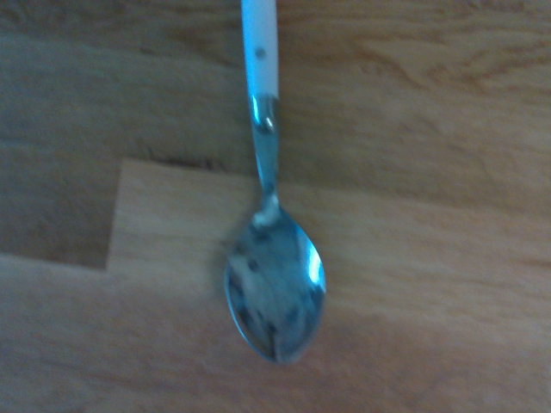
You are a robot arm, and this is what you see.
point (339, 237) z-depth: 241 mm
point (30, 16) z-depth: 269 mm
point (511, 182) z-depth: 242 mm
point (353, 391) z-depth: 229 mm
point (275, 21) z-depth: 249 mm
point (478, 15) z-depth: 257 mm
